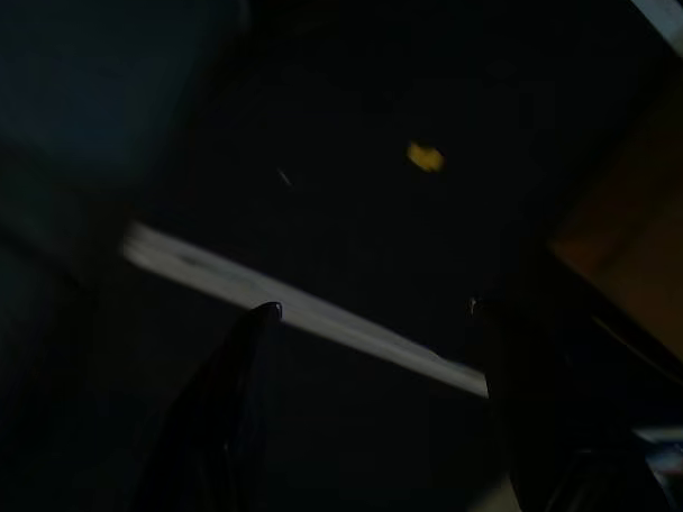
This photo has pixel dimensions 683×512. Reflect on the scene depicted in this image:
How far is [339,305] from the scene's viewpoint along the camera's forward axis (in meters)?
0.61

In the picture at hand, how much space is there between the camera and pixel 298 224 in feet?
1.82

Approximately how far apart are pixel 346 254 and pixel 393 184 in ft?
0.35

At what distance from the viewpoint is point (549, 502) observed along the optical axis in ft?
0.23

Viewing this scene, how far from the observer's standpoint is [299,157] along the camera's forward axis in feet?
1.74

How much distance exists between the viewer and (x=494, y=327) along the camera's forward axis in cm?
9.8

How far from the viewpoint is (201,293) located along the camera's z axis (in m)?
0.57

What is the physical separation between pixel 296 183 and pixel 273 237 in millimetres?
73

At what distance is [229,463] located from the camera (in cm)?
6.9

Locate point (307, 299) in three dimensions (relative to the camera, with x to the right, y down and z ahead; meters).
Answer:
(-0.045, 0.057, 0.601)

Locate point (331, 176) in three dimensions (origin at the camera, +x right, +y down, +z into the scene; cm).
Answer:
(-1.2, -9.5, 54.7)

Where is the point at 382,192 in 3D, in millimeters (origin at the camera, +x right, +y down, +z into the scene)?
(51, -79, 568)

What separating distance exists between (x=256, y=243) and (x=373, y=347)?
230 mm

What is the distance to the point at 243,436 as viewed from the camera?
2.92 inches

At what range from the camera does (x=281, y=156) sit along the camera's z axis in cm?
52.8
